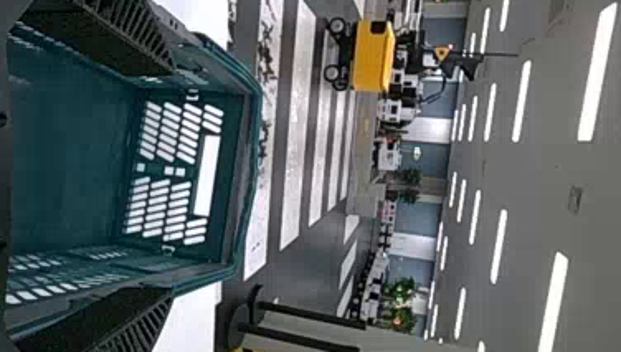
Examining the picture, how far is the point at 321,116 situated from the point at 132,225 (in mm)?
3876

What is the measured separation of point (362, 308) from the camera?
895.3 centimetres

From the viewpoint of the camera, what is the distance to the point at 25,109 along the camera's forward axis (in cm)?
29.8

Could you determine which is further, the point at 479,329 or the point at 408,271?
the point at 408,271

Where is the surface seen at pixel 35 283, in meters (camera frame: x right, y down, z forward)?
(-0.182, 0.071, 0.234)

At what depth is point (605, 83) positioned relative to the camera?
325.1 cm

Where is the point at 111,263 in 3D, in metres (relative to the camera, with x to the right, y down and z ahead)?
(-0.176, 0.078, 0.314)

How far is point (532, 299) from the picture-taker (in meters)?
4.25

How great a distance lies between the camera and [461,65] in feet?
19.03

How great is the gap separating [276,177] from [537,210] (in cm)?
348.5

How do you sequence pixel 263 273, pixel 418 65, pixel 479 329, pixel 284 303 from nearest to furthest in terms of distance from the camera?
pixel 263 273 → pixel 284 303 → pixel 479 329 → pixel 418 65

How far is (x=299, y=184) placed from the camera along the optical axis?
367.6 cm

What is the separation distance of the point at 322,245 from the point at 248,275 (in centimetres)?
248.4

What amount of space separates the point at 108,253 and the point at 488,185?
7941 millimetres

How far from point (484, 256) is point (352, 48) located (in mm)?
4970

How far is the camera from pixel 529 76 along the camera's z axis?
5.49m

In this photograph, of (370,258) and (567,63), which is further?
(370,258)

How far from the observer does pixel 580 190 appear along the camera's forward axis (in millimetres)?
3434

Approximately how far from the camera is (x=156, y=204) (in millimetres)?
402

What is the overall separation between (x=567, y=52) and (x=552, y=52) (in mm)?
517

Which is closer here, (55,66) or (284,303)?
(55,66)

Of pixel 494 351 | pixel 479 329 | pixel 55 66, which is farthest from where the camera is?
pixel 479 329

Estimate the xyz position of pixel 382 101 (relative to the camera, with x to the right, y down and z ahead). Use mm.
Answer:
(1773, -1836, 8878)
